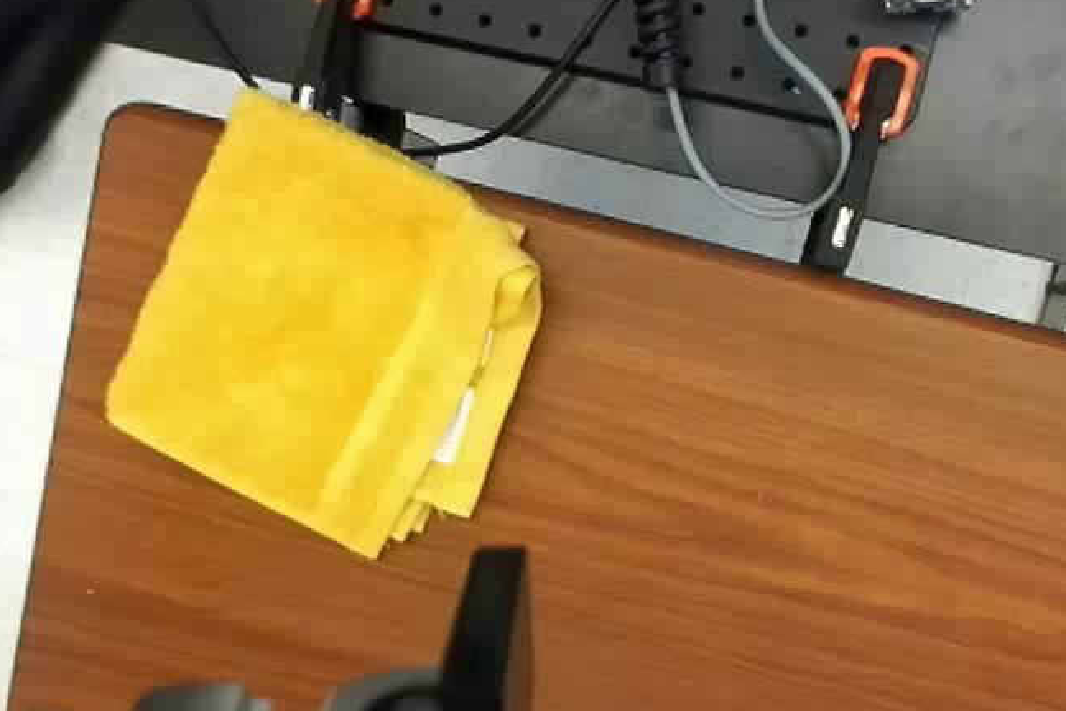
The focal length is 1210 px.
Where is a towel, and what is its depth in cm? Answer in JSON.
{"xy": [334, 328], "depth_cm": 55.0}
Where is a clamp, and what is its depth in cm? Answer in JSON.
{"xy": [890, 73], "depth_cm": 56.3}
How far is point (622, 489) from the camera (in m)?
0.581
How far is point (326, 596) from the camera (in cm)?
60.0
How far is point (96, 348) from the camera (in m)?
0.588
